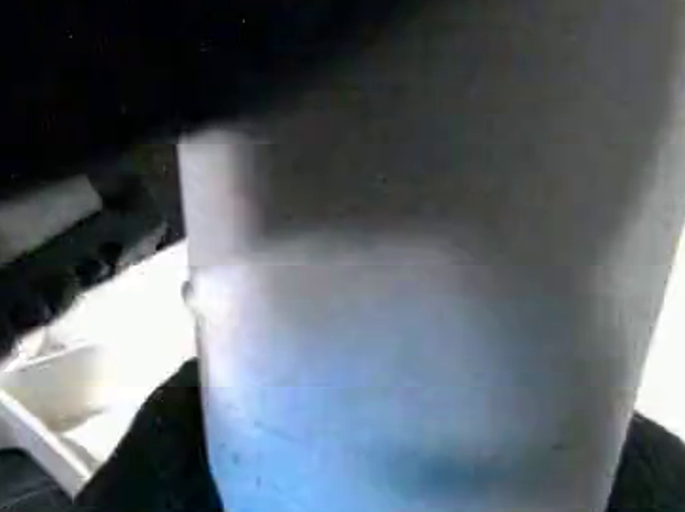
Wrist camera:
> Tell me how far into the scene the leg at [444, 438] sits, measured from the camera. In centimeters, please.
6
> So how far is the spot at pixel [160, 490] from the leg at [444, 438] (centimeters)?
3
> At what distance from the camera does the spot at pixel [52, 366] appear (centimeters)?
32
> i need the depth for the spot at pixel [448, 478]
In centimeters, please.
6
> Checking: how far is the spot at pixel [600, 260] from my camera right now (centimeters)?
6
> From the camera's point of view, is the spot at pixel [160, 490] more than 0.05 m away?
Yes.
